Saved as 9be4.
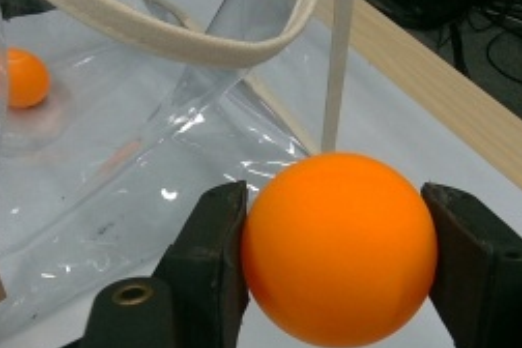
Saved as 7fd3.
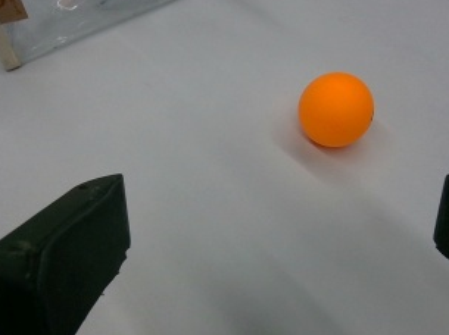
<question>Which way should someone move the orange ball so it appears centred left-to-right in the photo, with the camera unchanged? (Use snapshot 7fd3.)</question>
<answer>left</answer>
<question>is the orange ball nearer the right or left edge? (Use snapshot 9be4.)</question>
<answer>left</answer>
